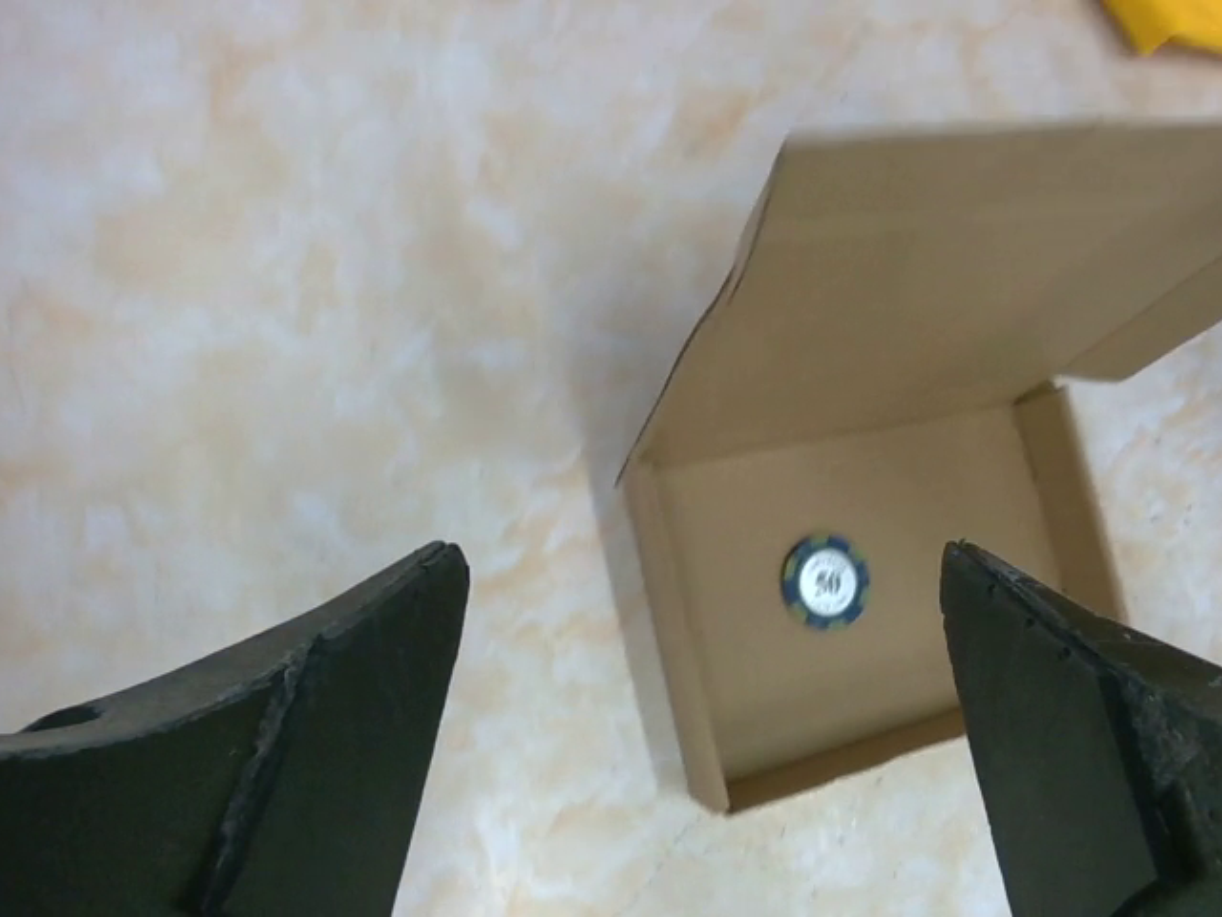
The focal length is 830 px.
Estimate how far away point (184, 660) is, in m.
0.278
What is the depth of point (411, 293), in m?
0.322
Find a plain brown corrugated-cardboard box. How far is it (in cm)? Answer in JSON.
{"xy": [976, 262], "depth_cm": 22.9}
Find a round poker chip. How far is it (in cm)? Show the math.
Location: (825, 568)
Edge pixels: (824, 535), (824, 629)
Size in pixels = 629 - 535 = 94 px
Actual size ≈ 3.9 cm
Distance from the camera = focal length × actual size / size in pixels = 830 × 3.9 / 94 = 34.4 cm
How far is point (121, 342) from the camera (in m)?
0.289
